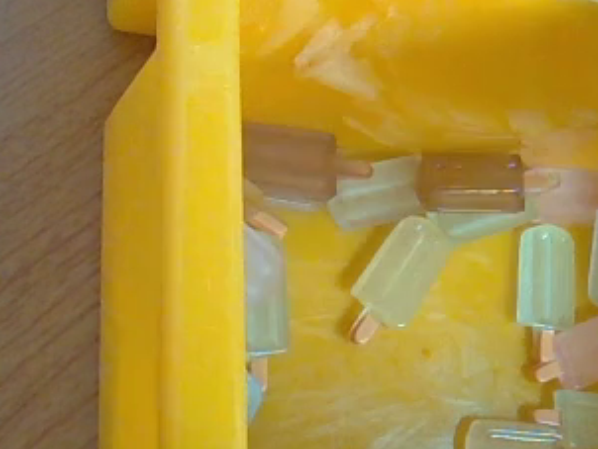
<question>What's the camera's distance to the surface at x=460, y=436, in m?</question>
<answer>Roughly 0.19 meters.</answer>
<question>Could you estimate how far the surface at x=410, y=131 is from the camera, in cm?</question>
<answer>Roughly 18 centimeters.</answer>
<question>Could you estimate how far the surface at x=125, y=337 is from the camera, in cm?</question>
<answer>Roughly 14 centimeters.</answer>
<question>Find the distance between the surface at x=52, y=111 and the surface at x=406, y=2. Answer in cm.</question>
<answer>Roughly 8 centimeters.</answer>
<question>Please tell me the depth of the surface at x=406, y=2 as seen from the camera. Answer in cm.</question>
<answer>Roughly 12 centimeters.</answer>
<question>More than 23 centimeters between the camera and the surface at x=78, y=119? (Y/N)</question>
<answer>N.</answer>
